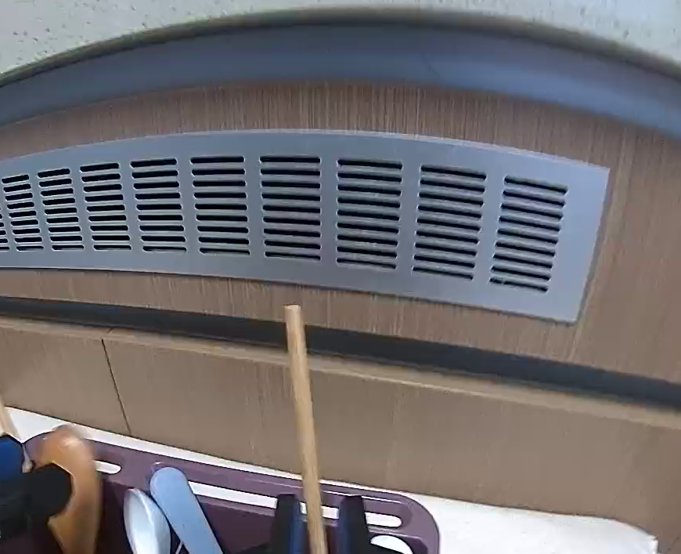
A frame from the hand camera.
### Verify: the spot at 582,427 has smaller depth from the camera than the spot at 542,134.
nope

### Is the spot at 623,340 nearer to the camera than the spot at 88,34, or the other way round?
the spot at 88,34

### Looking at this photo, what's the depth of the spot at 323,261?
24.5 cm

